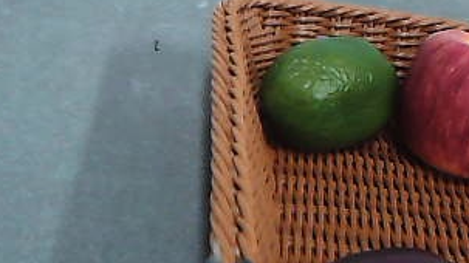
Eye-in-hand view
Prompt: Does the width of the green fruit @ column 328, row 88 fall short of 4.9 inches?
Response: yes

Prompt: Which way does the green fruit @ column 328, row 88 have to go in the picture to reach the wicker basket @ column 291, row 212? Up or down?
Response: down

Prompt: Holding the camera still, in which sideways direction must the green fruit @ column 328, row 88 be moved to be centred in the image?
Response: left

